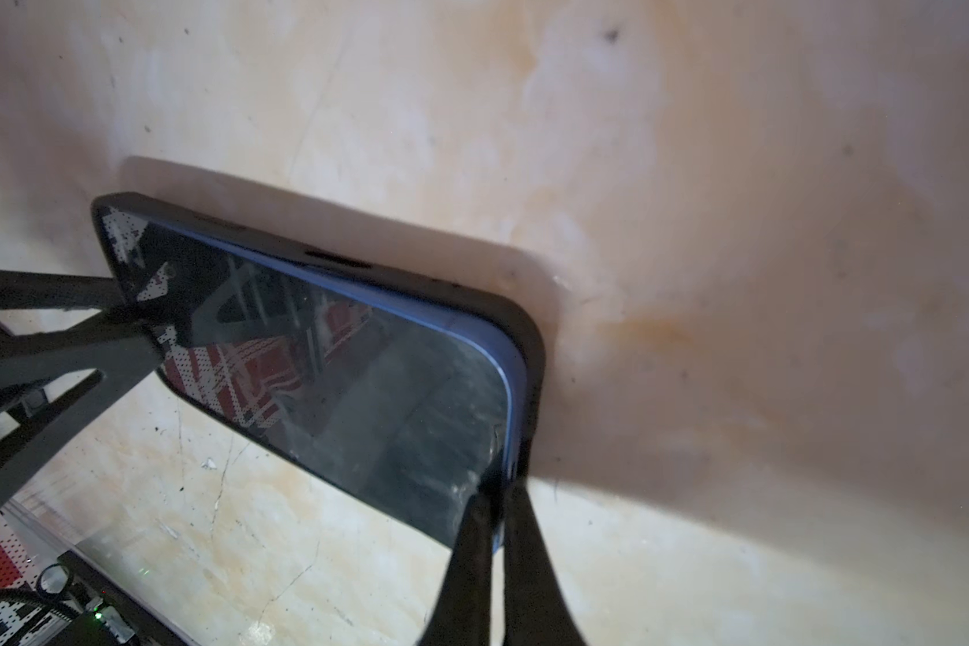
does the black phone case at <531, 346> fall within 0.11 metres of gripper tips Yes.
